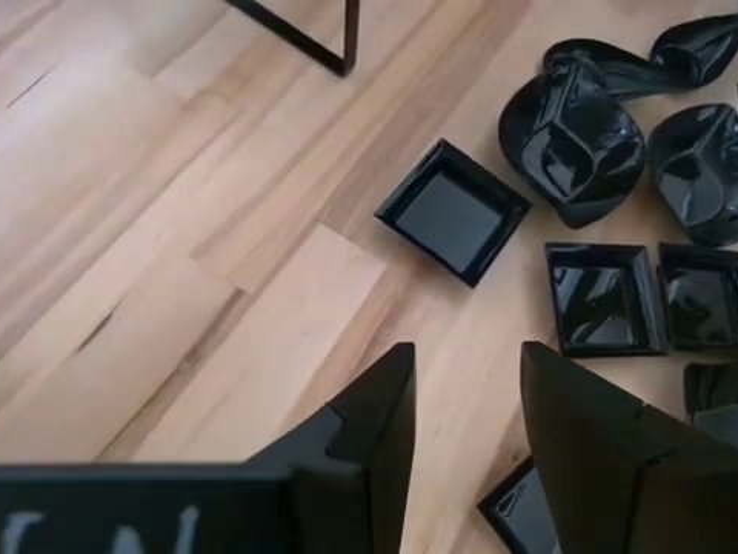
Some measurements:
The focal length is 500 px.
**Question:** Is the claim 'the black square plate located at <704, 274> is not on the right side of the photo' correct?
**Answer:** no

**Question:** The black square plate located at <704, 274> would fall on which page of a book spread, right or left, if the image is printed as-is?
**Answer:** right

